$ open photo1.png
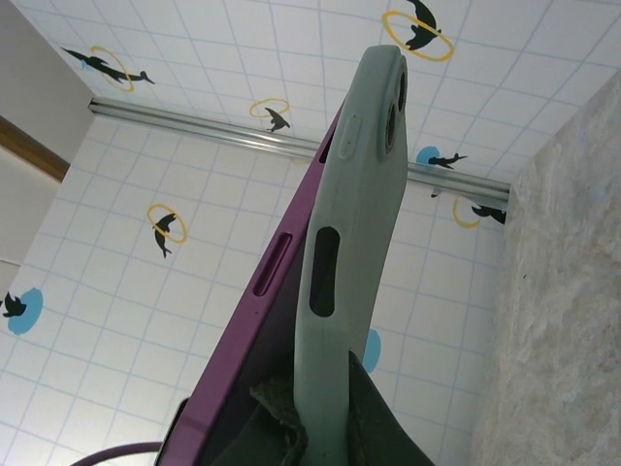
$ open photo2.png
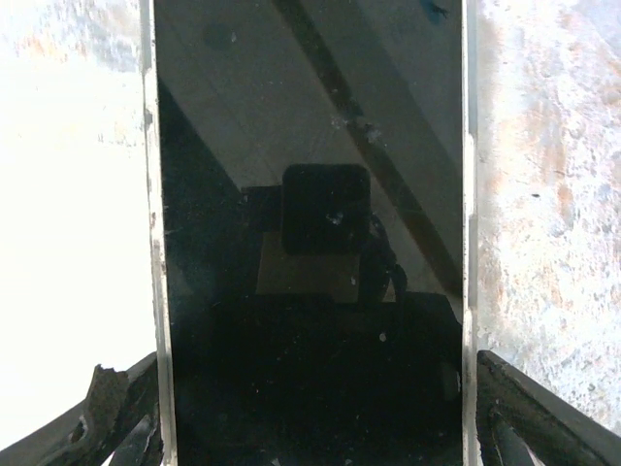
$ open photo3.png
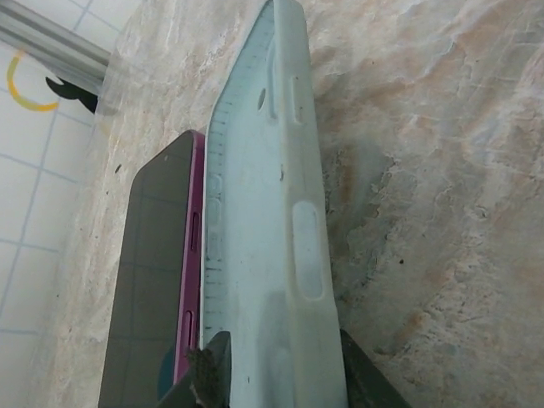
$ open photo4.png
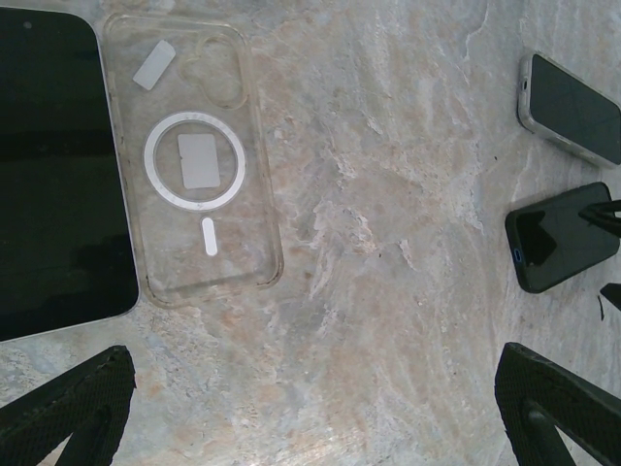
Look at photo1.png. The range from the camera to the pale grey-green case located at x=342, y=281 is 7.3cm.
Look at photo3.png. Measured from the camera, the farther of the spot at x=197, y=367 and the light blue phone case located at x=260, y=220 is the light blue phone case located at x=260, y=220.
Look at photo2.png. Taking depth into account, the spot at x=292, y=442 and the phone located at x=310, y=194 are 6.2cm apart.
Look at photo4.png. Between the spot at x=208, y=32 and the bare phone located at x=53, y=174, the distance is 11.8cm.
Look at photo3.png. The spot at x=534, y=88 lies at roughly 8.6cm from the camera.
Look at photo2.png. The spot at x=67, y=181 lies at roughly 10.1cm from the camera.
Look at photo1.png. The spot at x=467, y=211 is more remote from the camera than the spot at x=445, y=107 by 17.3cm.
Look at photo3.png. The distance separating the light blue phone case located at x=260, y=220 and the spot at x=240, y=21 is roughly 13.7cm.
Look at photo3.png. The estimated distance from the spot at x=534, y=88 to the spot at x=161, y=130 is 21.1cm.
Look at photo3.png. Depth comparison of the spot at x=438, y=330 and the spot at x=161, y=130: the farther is the spot at x=161, y=130.
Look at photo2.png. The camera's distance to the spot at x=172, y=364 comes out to 9.5cm.
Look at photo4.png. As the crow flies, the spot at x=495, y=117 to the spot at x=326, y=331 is 23.8cm.
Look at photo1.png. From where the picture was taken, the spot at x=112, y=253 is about 80.1cm away.
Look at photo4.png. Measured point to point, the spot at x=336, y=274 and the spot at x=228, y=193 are 8.5cm apart.
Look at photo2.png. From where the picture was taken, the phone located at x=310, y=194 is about 9.3cm away.
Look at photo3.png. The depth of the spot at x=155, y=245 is 18.2cm.
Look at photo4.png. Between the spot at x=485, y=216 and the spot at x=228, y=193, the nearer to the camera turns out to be the spot at x=228, y=193.
